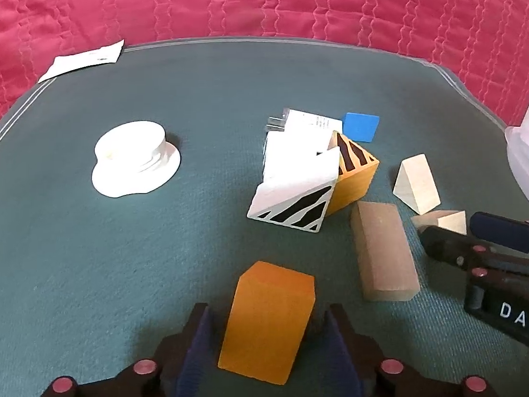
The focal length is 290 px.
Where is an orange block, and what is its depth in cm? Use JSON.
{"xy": [272, 304], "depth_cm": 10.1}
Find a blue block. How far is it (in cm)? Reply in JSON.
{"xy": [360, 127], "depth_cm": 22.3}
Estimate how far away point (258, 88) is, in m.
0.29
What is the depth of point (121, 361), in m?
0.11
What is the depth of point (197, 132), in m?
0.22
